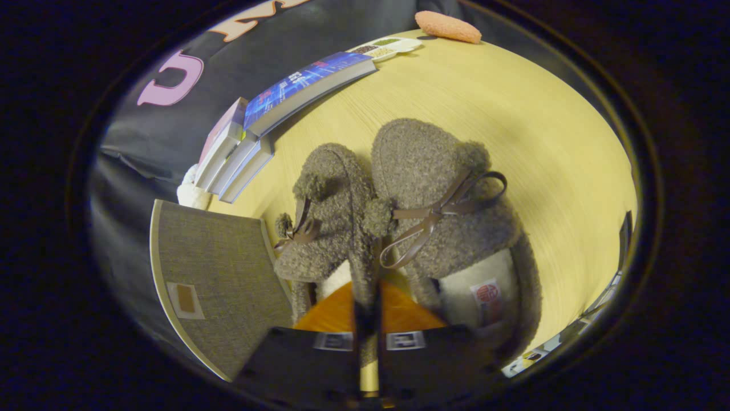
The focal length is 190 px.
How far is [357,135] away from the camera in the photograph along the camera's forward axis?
0.21 meters

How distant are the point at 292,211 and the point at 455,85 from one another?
0.30 m

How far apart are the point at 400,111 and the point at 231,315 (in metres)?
0.32

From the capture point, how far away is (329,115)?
249 mm

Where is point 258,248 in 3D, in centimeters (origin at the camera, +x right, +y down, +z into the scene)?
(-15.1, 5.5, 21.8)

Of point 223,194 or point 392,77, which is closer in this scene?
point 392,77

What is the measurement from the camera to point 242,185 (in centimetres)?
30.4

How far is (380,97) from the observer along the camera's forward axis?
0.710ft

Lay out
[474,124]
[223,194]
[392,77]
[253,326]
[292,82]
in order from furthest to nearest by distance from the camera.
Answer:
1. [223,194]
2. [292,82]
3. [392,77]
4. [474,124]
5. [253,326]

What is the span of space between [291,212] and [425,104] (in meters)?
0.23

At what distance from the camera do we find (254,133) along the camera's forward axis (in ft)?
0.81

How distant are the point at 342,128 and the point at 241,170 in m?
0.20

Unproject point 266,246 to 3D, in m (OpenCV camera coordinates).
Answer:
(-0.146, 0.055, 0.233)

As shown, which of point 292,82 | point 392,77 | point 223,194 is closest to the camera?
point 392,77

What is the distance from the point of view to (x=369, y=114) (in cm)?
21.6

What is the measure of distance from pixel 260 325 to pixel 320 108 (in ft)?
1.20

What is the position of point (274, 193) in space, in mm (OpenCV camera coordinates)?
(-146, -35, 259)

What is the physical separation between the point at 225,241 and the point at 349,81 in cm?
33.6

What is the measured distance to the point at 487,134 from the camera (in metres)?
0.15

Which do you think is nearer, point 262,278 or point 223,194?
point 262,278

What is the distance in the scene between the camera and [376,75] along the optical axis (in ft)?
0.77

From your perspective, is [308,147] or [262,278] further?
[308,147]

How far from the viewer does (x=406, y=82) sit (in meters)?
0.21
